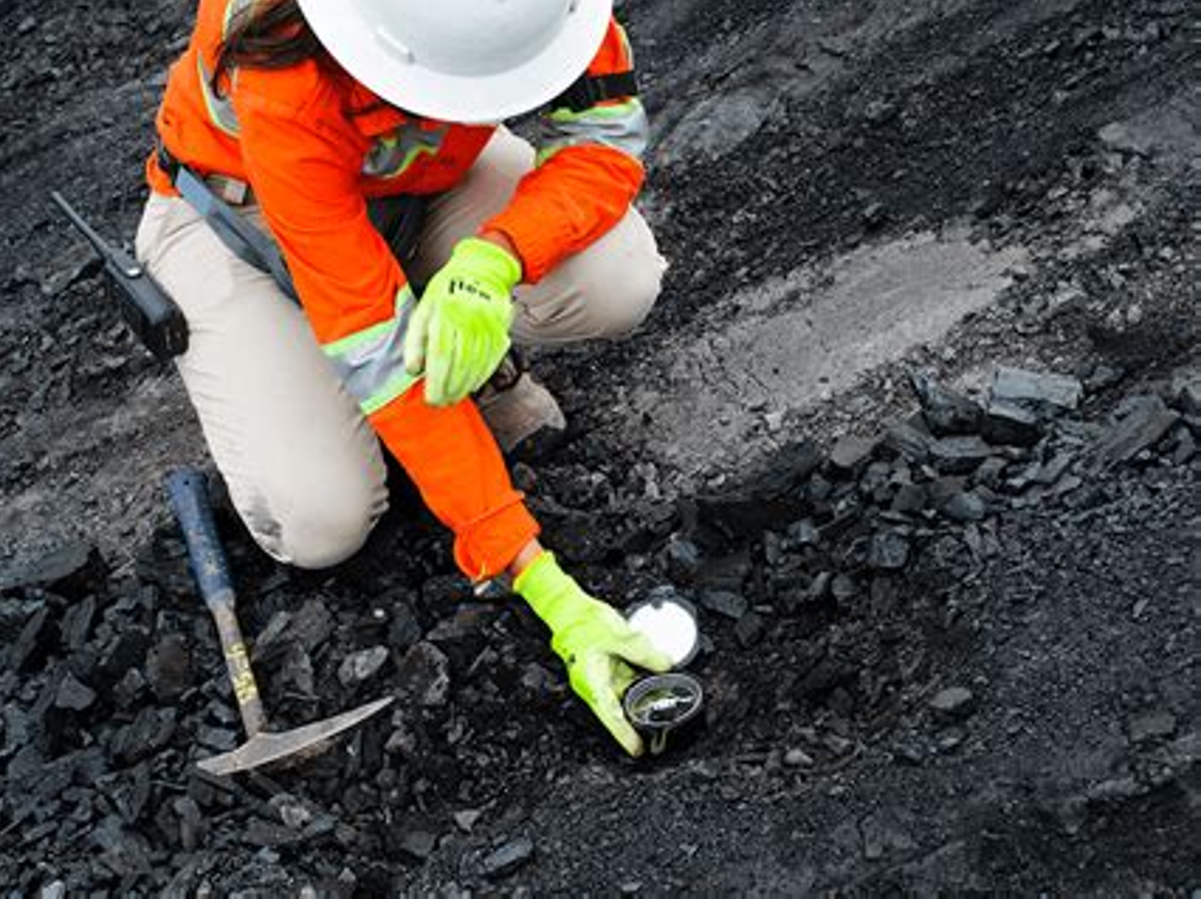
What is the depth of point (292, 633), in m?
3.719
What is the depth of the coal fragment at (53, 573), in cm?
398.9
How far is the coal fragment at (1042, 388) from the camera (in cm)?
372.3
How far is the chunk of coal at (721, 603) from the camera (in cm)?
353.7
